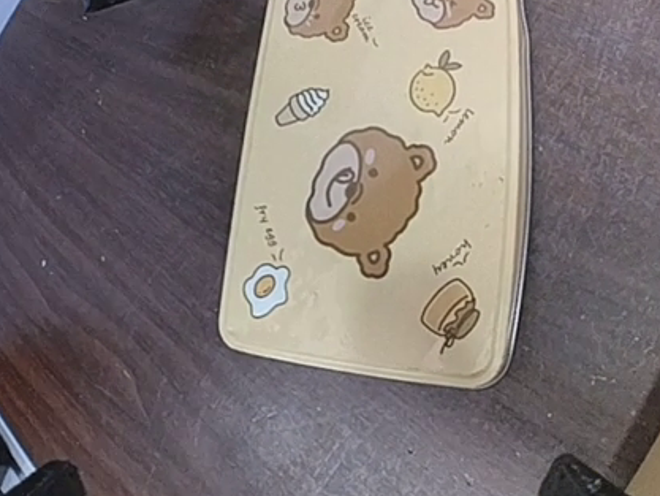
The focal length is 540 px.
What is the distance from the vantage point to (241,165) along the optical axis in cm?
22.5

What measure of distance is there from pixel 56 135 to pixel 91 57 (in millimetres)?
54

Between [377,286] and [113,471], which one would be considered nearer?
[377,286]

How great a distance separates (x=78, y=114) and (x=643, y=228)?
0.994 feet

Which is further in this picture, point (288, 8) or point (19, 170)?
point (19, 170)

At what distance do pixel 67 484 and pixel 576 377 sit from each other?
162 millimetres

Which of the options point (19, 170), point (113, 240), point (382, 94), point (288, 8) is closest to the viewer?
point (382, 94)

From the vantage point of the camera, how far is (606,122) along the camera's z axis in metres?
0.183

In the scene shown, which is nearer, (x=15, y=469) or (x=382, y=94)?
(x=382, y=94)

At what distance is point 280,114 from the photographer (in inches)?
8.76

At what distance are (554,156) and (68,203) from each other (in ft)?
0.835

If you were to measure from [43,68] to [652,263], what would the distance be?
0.373m

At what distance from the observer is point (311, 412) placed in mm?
209

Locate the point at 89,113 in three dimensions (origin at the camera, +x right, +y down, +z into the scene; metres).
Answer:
(-0.144, -0.079, 0.292)

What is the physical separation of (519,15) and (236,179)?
5.63 inches

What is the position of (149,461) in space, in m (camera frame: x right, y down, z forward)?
(-0.085, 0.104, 0.234)

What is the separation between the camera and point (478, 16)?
0.643 ft

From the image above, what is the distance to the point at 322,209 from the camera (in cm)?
20.9

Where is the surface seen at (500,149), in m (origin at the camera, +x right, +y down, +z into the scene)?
(0.062, -0.035, 0.185)

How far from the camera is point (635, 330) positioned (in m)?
0.168

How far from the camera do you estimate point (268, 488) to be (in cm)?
21.0

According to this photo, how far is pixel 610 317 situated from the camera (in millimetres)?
173

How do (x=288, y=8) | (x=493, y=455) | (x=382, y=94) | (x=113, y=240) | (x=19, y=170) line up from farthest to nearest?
1. (x=19, y=170)
2. (x=113, y=240)
3. (x=288, y=8)
4. (x=382, y=94)
5. (x=493, y=455)
